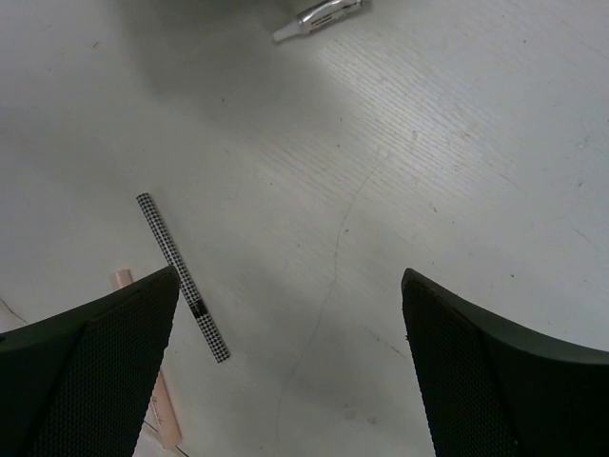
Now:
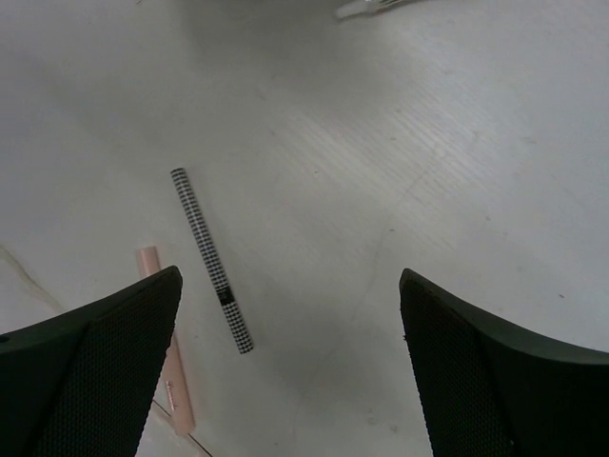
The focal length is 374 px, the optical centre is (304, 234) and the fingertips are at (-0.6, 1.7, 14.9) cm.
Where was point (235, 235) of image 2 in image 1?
[202, 250]
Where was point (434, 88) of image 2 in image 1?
[370, 95]
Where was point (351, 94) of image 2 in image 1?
[295, 109]
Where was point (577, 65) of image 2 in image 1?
[497, 61]
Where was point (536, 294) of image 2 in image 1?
[488, 276]
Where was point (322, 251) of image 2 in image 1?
[284, 257]
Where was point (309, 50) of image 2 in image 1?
[253, 74]
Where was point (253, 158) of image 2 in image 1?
[211, 177]
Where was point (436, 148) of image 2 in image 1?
[379, 149]
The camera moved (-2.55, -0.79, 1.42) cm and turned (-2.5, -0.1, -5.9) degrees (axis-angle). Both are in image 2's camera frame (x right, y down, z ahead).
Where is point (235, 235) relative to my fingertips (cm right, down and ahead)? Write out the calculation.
Match in image 1: (202, 250)
Lens distortion: small
Corrected for the turn = (202, 250) rotated by (2.5, 0.1, 5.9) degrees = (202, 223)
Parallax in x = 202 - 235 = -33 px
Pixels from centre = 202 - 304 = -102 px
Depth = (focal length * move right - pixels from centre * move ahead) / parallax = (374 * (-2.55) - (-102) * 1.42) / (-33) = (-953.7 - (-144.84)) / (-33) = -808.86 / (-33) = 24.5 cm
Right of the camera = (x - centre x) * depth / focal length = (235 - 304) * 24.5 / 374 = -4.5 cm
Down from the camera = (y - centre y) * depth / focal length = (235 - 234) * 24.5 / 374 = 0.1 cm
From the fingertips = (right, down, depth) - fingertips = (-4.5, 0.1, 24.5) - (-0.6, 1.7, 14.9) = (-3.9, -1.6, 9.6) cm
Is that point where the fingertips would close? no
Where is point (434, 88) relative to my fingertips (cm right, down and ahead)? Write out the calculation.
Match in image 1: (370, 95)
Lens distortion: small
Corrected for the turn = (370, 95) rotated by (2.5, 0.1, 5.9) degrees = (387, 84)
Parallax in x = 387 - 434 = -47 px
Pixels from centre = 387 - 304 = 83 px
Depth = (focal length * move right - pixels from centre * move ahead) / parallax = (374 * (-2.55) - 83 * 1.42) / (-47) = (-953.7 - 117.86) / (-47) = -1071.56 / (-47) = 22.8 cm
Right of the camera = (x - centre x) * depth / focal length = (434 - 304) * 22.8 / 374 = 7.9 cm
Down from the camera = (y - centre y) * depth / focal length = (88 - 234) * 22.8 / 374 = -8.9 cm
From the fingertips = (right, down, depth) - fingertips = (7.9, -8.9, 22.8) - (-0.6, 1.7, 14.9) = (8.5, -10.6, 7.9) cm
Is that point where the fingertips would close? no
